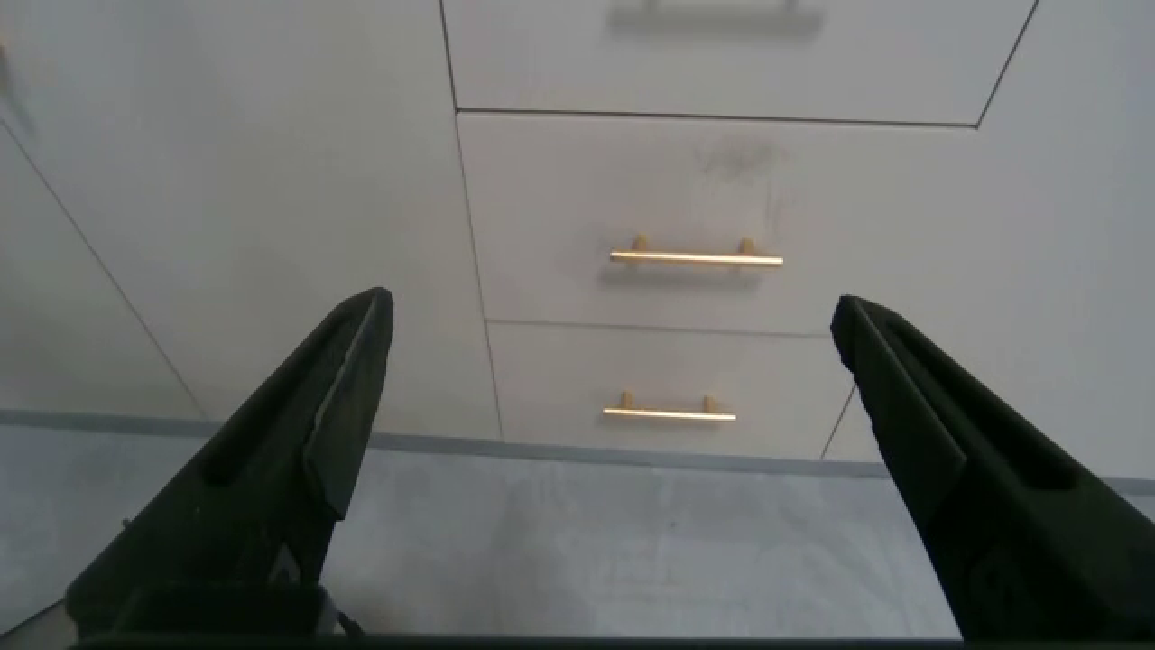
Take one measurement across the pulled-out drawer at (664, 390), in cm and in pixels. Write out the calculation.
Real size ≈ 38.2 cm
Opposite edges: (497, 382), (845, 400)
Size in the image = √((845 − 497)² + (400 − 382)²) = 348 px
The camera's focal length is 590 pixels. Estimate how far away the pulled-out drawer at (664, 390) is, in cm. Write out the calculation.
Distance from the camera = focal length × real size ÷ size in the image = 590 × 38.2 ÷ 348 = 64.8 cm
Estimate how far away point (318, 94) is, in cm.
44.5
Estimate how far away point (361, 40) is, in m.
0.41
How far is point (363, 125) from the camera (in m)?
0.46
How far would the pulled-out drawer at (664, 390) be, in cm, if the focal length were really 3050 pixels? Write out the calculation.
Distance from the camera = focal length × real size ÷ size in the image = 3050 × 38.2 ÷ 348 = 334.8 cm
